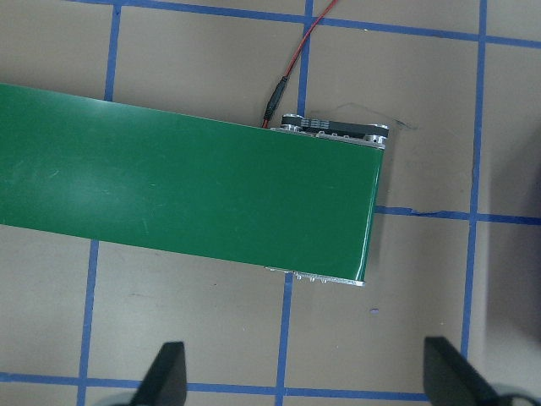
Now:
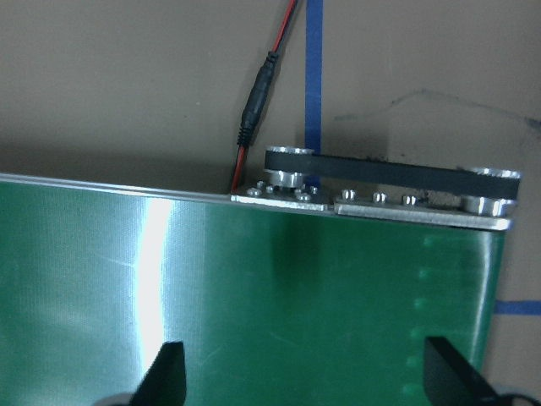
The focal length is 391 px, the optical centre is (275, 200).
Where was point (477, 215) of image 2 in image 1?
[372, 141]
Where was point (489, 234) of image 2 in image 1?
[376, 149]
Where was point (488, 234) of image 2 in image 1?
[376, 149]
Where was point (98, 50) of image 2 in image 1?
[195, 64]
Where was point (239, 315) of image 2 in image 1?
[271, 182]
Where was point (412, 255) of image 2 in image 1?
[346, 158]
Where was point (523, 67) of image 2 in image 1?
[394, 97]
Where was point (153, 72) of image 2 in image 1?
[223, 79]
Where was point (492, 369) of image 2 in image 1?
[382, 242]
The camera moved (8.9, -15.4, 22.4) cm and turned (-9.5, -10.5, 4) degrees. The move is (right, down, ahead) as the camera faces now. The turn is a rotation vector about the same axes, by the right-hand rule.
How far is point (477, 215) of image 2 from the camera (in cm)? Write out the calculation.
Same point in image 1: (372, 141)
Lens distortion: small
Without the rotation = (372, 141) rotated by (9.5, 10.5, -4) degrees = (452, 56)
Disparity in y = 56 − 215 = -159 px
Pixels from centre = 56 − 200 = -144 px
Depth = (focal length × move down − pixels from centre × move ahead) ÷ disparity = (391 × (-15.4) − (-144) × 22.4) ÷ (-159) = (-6021.4 − (-3225.6)) ÷ (-159) = -2795.8 ÷ (-159) = 17.6 cm
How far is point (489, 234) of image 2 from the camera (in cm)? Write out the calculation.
Same point in image 1: (376, 149)
Lens distortion: small
Without the rotation = (376, 149) rotated by (9.5, 10.5, -4) degrees = (456, 64)
Disparity in y = 64 − 234 = -170 px
Pixels from centre = 64 − 200 = -136 px
Depth = (focal length × move down − pixels from centre × move ahead) ÷ disparity = (391 × (-15.4) − (-136) × 22.4) ÷ (-170) = (-6021.4 − (-3046.4)) ÷ (-170) = -2975 ÷ (-170) = 17.5 cm
